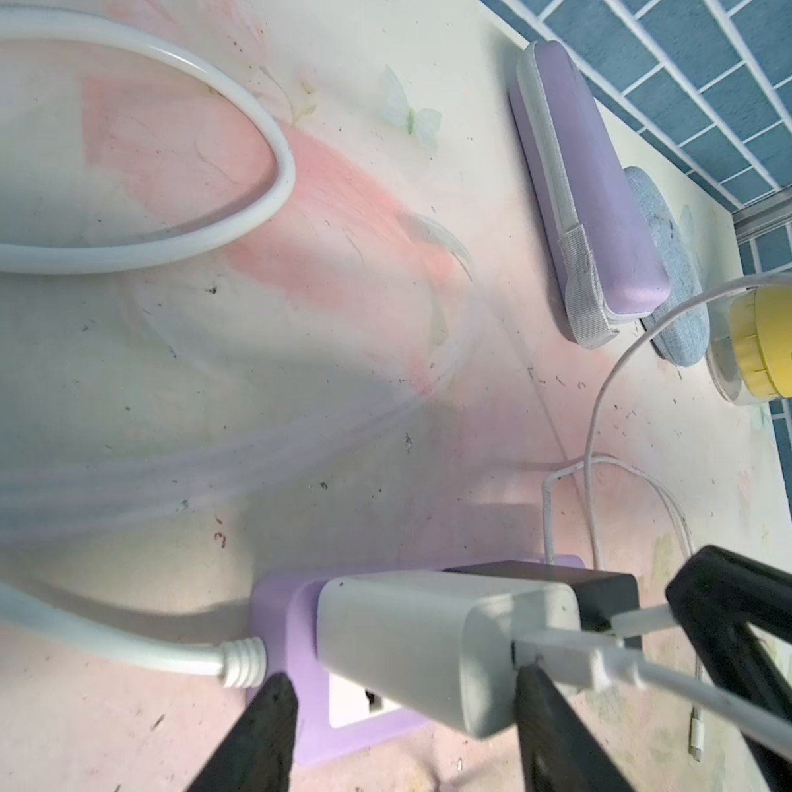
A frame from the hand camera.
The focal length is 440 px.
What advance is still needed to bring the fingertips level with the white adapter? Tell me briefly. Still 0.3 in.
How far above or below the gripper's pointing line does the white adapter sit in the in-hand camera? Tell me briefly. It's 0.1 in up.
